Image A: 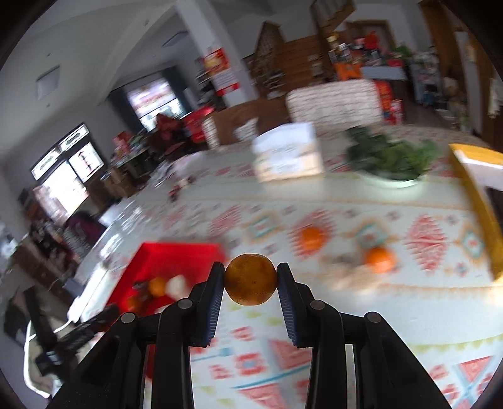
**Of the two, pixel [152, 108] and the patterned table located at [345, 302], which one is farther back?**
Pixel [152, 108].

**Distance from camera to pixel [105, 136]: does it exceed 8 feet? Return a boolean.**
True

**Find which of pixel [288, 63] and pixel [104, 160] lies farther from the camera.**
Pixel [104, 160].

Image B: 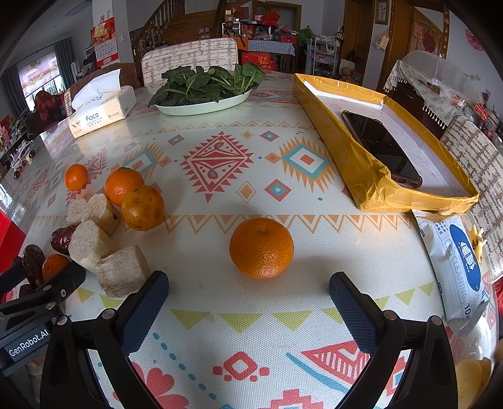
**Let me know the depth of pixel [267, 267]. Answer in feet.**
0.3 feet.

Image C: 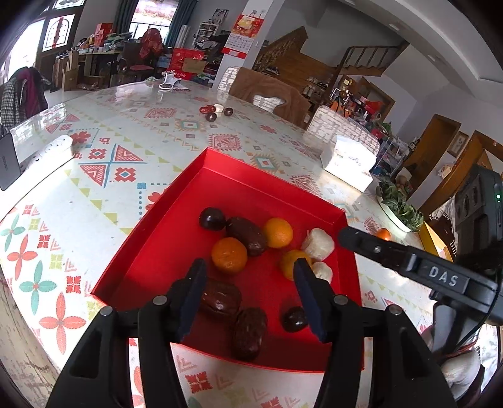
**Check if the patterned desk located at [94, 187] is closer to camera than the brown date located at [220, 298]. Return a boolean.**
False

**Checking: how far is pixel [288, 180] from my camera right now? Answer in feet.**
1.1 feet.

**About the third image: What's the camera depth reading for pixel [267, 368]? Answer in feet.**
0.3 feet.

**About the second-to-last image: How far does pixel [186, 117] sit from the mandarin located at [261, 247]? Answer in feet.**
0.8 feet.

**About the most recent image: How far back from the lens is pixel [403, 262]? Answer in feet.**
0.3 feet.

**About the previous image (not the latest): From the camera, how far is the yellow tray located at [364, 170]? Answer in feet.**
0.4 feet.

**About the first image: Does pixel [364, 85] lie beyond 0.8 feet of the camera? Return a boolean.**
True

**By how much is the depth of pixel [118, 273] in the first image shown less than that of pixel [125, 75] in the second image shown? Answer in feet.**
0.4 feet.

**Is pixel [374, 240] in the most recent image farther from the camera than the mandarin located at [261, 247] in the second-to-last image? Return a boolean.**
True

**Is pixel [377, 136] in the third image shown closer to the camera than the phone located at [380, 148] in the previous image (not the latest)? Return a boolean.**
False

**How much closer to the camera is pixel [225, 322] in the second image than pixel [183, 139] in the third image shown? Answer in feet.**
0.7 feet.

